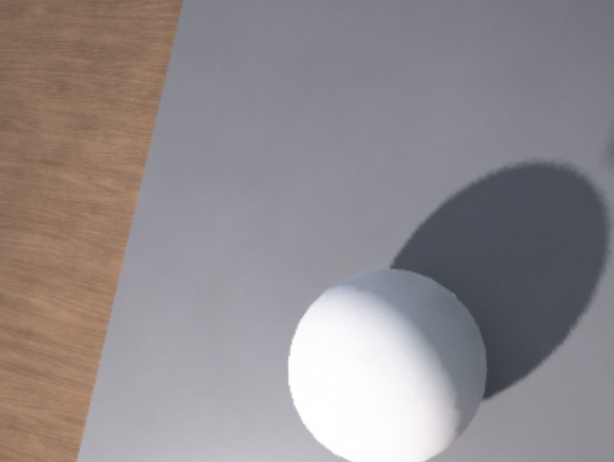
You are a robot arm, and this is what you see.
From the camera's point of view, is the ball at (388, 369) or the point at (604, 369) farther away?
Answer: point at (604, 369)
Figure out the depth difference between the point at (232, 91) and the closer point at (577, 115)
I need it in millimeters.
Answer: 53
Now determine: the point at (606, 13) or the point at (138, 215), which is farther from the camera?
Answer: point at (138, 215)
